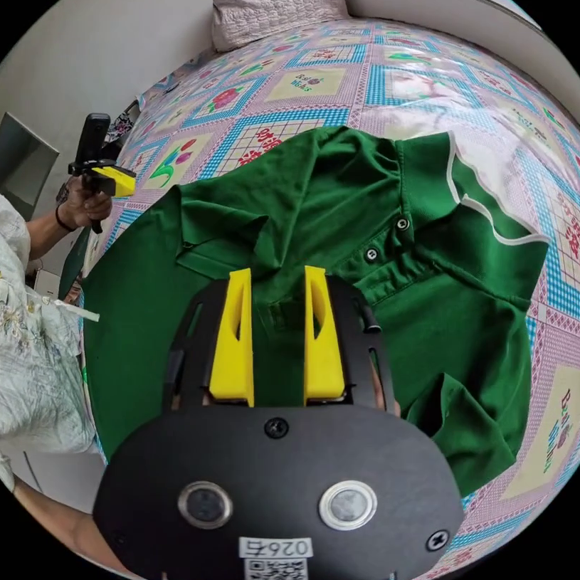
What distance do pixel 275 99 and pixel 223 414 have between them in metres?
0.496

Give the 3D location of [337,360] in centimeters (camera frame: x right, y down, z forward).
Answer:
(1.8, 2.6, 7.1)

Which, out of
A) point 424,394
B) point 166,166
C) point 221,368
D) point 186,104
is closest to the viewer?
point 221,368

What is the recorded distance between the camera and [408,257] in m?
0.157

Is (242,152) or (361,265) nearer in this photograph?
(361,265)

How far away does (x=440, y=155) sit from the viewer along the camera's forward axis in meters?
0.145

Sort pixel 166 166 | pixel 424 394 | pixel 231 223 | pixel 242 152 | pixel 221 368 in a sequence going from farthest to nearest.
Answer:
pixel 166 166
pixel 242 152
pixel 231 223
pixel 424 394
pixel 221 368

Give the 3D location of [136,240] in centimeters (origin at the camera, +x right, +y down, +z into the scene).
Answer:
(-27.6, -8.4, 28.7)

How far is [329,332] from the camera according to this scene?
8.1 cm

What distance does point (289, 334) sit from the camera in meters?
0.173

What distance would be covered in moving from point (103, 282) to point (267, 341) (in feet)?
1.302

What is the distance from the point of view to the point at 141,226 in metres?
0.292

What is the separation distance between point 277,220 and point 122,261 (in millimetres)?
316

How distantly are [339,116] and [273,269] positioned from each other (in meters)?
0.268

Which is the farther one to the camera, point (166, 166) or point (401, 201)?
point (166, 166)

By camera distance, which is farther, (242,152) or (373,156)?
(242,152)

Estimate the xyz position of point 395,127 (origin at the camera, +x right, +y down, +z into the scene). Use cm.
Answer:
(15.2, -22.1, 19.8)

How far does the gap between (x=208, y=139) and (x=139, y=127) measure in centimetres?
99.1

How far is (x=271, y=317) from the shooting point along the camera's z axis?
180 millimetres

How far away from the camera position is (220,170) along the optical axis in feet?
0.912

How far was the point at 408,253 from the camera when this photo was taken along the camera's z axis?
6.20 inches

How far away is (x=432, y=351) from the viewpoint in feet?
0.445

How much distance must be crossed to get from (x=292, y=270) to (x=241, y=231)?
0.077 metres
